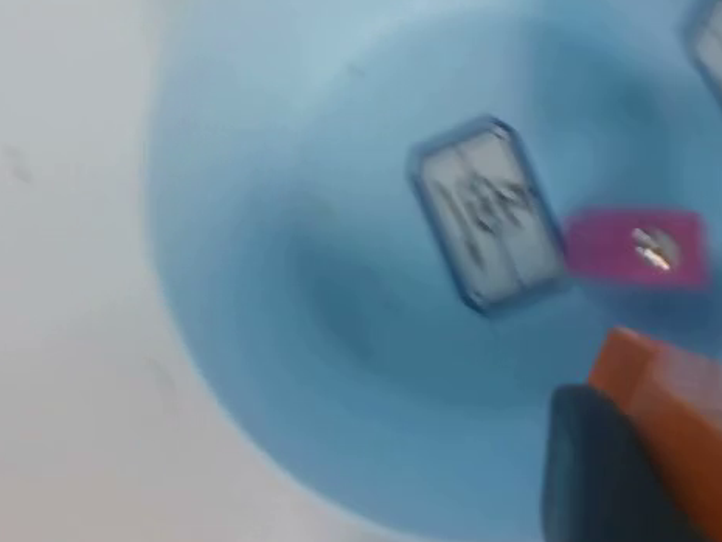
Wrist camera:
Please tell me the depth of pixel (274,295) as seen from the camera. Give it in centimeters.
21.4 centimeters from the camera.
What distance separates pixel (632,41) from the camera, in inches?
8.0 inches from the camera.
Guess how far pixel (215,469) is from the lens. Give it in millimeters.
I'd say 229 millimeters.
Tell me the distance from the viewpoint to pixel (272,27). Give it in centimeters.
Around 20.9 centimeters.
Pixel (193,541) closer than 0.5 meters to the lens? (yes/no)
yes
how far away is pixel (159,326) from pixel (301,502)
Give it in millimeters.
Approximately 56 millimeters.
